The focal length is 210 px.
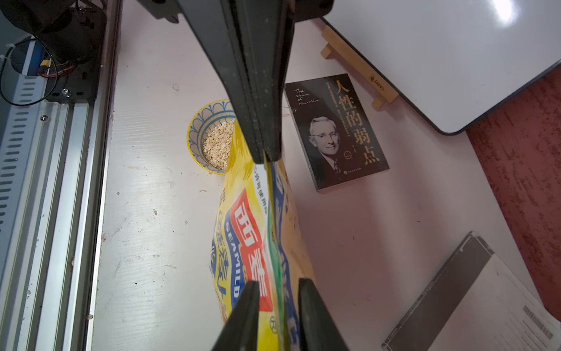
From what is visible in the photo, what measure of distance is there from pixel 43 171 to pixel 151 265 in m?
0.22

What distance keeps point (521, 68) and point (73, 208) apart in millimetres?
682

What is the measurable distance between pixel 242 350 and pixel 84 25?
581 millimetres

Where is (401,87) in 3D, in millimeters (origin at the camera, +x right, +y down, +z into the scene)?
(227, -155, 403)

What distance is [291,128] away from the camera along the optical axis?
0.41 metres

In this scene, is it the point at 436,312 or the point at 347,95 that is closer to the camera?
the point at 436,312

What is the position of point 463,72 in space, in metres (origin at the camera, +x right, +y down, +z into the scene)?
(0.296, -0.155, 0.348)

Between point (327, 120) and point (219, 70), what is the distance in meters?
0.35

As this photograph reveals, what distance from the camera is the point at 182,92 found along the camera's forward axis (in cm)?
39.7

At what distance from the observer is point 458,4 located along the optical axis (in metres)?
0.32

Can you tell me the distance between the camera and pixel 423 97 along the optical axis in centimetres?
39.0

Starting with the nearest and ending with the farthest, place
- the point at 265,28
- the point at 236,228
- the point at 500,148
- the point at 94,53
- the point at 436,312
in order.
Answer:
the point at 265,28
the point at 236,228
the point at 436,312
the point at 94,53
the point at 500,148

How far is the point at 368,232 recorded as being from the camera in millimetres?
373

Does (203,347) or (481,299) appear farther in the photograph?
(481,299)

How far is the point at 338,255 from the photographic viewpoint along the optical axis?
1.161ft

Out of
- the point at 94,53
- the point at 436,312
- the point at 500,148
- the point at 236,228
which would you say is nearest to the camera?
the point at 236,228

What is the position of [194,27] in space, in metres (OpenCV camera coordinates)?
(-0.031, -0.050, 0.076)

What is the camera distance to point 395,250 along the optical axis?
372 mm

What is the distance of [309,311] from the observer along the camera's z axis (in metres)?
0.08

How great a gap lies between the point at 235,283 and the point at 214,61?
141 mm

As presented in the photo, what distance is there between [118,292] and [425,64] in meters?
0.58

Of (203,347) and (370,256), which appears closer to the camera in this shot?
(203,347)

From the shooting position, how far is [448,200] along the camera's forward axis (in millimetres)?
417
